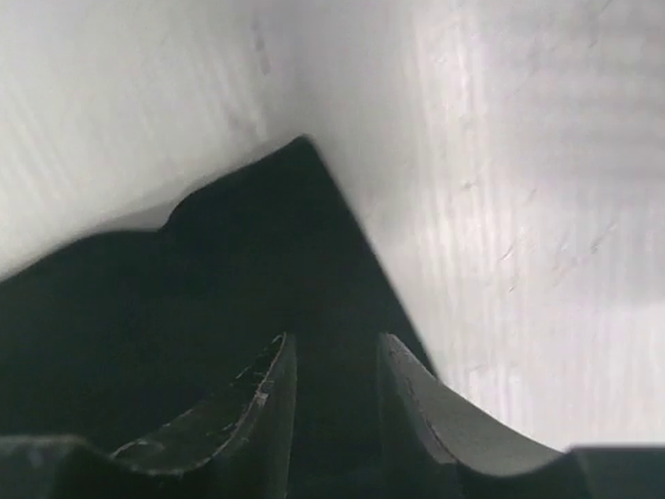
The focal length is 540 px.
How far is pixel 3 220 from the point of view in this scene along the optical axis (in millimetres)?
173

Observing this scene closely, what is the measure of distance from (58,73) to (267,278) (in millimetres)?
85

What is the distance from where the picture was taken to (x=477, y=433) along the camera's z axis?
7.8 centimetres

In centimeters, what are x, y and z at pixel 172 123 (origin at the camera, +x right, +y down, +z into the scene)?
(-4.6, -3.6, 15.7)

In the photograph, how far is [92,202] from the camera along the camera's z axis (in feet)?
0.555

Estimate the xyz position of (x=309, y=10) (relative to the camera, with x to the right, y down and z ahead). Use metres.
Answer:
(-0.006, -0.062, 0.143)

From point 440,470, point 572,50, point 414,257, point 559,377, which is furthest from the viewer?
point 559,377

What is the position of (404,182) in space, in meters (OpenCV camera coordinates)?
(0.022, -0.020, 0.164)

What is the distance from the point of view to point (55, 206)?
0.170 meters

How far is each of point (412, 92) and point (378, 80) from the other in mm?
10

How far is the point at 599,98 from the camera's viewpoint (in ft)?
0.496

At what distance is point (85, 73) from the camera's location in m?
0.152

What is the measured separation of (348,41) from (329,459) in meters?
0.161

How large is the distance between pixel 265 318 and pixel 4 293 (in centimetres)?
9.1

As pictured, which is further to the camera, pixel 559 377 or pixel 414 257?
pixel 559 377

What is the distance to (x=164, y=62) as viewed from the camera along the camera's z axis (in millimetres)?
150

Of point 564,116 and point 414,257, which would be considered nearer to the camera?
point 564,116

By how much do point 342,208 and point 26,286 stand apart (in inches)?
4.42

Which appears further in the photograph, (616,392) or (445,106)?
(616,392)

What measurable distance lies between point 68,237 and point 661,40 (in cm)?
18.4

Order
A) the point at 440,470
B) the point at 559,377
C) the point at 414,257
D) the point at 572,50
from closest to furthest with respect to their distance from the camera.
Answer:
the point at 440,470, the point at 572,50, the point at 414,257, the point at 559,377

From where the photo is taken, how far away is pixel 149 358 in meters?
0.199

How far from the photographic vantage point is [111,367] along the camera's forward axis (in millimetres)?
202
